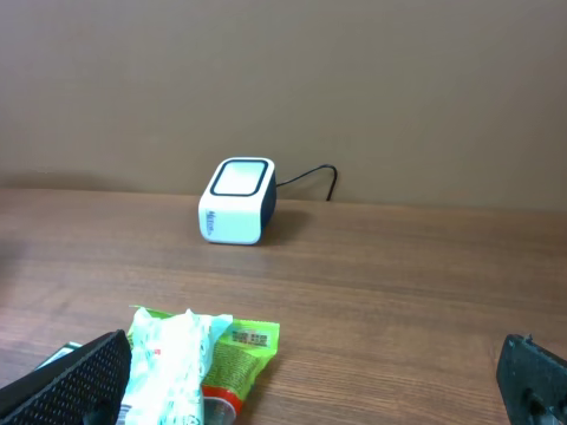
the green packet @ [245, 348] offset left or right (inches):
2.3 to the left
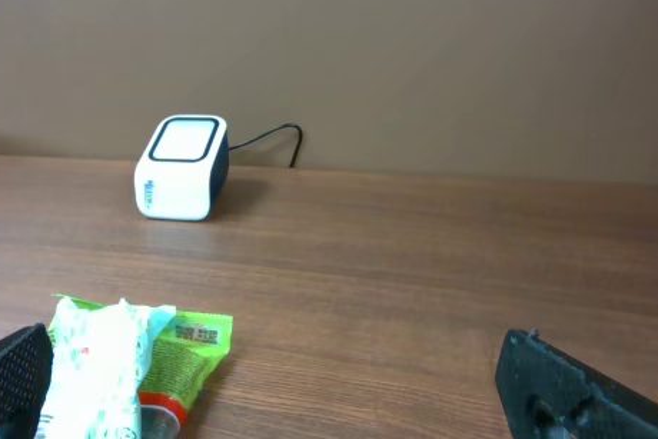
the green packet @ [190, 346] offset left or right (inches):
2.3 to the left
